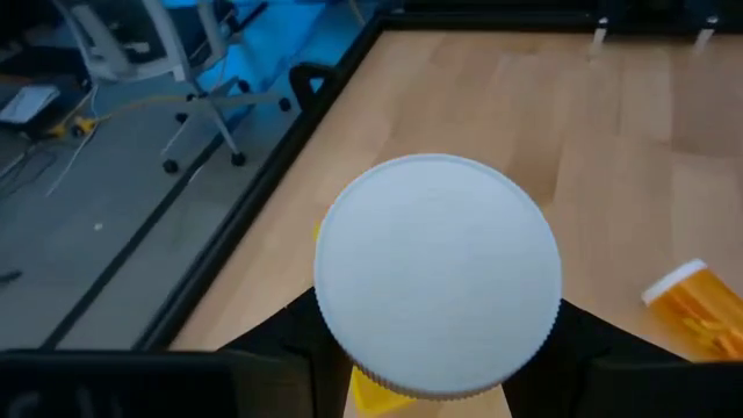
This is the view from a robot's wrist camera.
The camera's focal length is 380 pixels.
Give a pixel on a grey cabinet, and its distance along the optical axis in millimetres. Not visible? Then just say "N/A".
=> N/A
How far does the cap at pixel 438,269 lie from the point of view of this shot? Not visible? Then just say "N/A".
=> 66 millimeters
